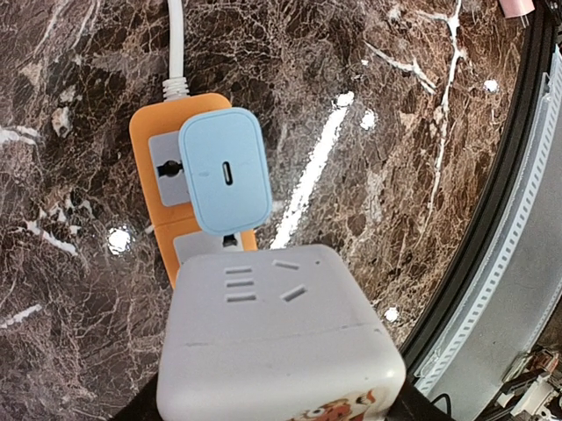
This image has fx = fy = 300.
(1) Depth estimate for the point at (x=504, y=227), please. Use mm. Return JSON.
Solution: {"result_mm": 271}
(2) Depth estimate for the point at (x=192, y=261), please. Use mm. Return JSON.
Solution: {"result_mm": 94}
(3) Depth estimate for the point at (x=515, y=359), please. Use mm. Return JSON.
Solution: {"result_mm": 439}
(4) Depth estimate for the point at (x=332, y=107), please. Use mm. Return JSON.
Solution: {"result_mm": 178}
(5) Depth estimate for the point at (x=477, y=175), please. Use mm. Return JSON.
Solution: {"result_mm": 236}
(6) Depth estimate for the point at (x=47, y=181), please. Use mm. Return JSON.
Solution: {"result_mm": 139}
